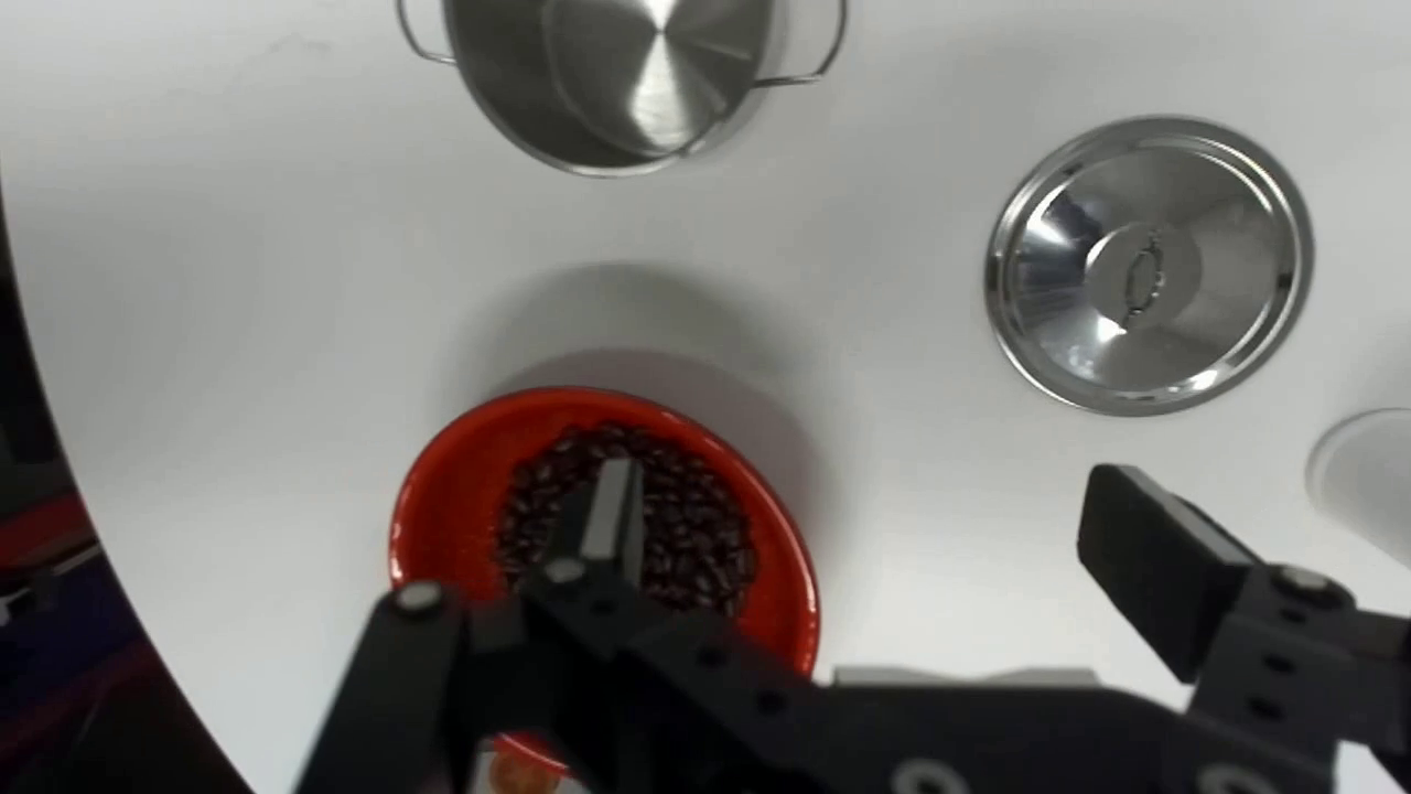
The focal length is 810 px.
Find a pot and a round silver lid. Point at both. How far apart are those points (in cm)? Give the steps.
Pot: at (610, 81), depth ≈ 29.3 cm
Round silver lid: at (1149, 268), depth ≈ 28.0 cm
Gap across the image ≈ 20.1 cm
Depth gap = 29.3 − 28.0 = 1.3 cm
Distance = √(gap across the image² + depth gap²) = √(20.1² + 1.3²) = 20.1 cm
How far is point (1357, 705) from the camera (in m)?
0.113
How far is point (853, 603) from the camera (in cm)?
34.3
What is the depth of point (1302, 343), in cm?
28.1
